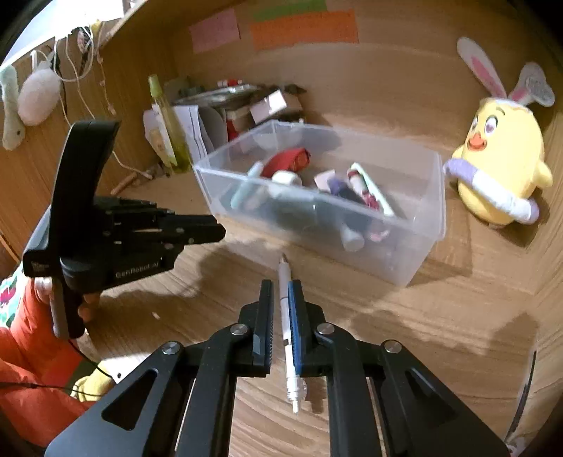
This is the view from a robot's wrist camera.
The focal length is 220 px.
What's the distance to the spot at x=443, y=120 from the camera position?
0.248 meters, roughly.
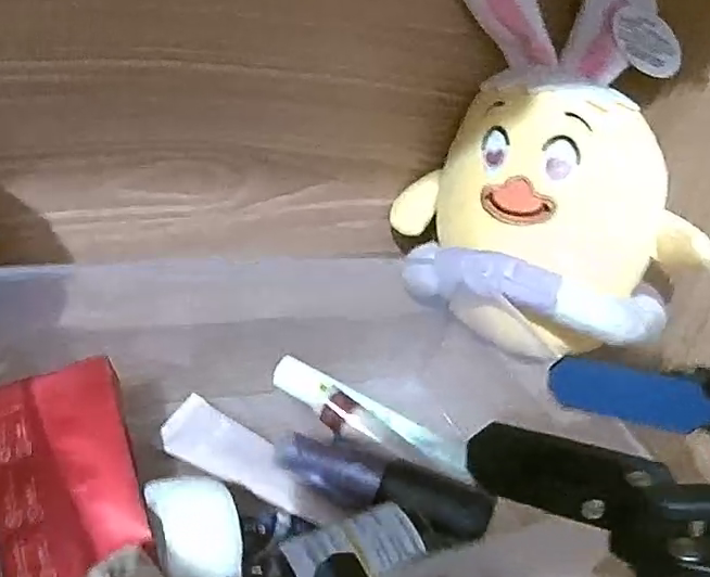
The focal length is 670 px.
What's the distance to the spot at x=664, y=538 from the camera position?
0.118 meters, roughly.
